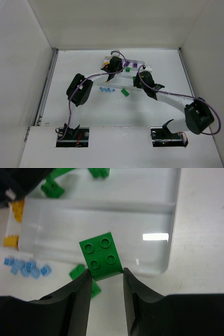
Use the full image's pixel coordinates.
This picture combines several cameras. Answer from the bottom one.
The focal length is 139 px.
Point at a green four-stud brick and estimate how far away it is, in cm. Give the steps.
Pixel: (101, 255)
Edges: (94, 236), (108, 277)
Apparent span = sqrt((108 - 94)^2 + (277 - 236)^2) = 43 px
Actual span ≈ 4.3 cm
Distance from the camera = focal length * actual span / apparent span = 139 * 4.3 / 43 = 13.9 cm
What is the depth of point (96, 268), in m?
0.13
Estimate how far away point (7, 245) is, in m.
0.27
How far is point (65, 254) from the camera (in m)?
0.27
